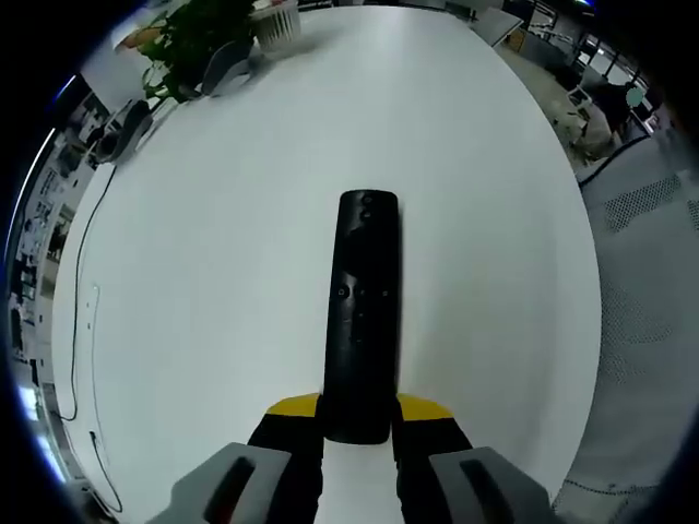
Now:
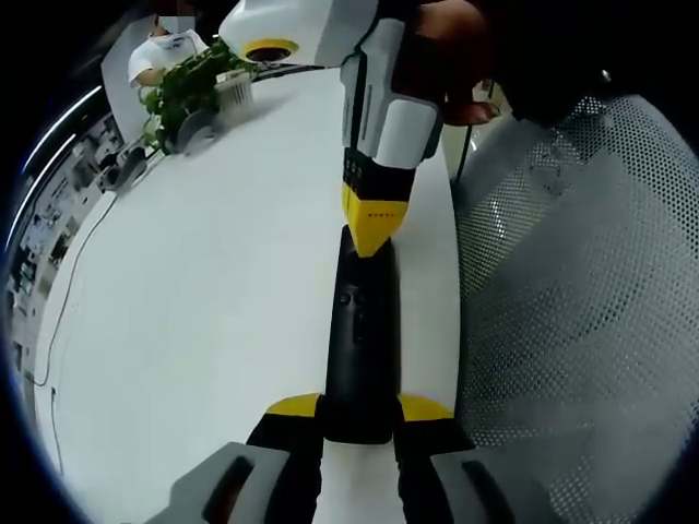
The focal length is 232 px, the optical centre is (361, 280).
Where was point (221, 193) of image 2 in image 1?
[325, 147]
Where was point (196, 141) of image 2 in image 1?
[228, 78]
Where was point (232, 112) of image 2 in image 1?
[273, 44]
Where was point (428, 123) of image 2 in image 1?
moved
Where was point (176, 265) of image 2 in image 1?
[293, 270]
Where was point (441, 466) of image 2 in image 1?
on the gripper
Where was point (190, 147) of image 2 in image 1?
[220, 87]
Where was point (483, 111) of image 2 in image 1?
moved
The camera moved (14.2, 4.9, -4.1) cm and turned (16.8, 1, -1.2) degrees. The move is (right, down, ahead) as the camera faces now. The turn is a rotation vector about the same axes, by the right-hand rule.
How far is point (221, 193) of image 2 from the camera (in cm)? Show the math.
Same point in image 1: (325, 147)
Lens distortion: too large to triangulate
Estimated depth ≈ 23.2 cm
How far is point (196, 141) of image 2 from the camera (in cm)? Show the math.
Same point in image 1: (228, 78)
Lens distortion: too large to triangulate
Estimated depth ≈ 32.4 cm
